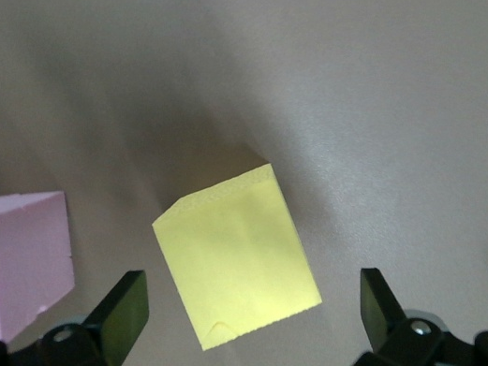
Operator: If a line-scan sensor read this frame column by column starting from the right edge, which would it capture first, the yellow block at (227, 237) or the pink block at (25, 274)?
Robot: the yellow block
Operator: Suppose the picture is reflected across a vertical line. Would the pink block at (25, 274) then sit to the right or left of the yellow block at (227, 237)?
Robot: right
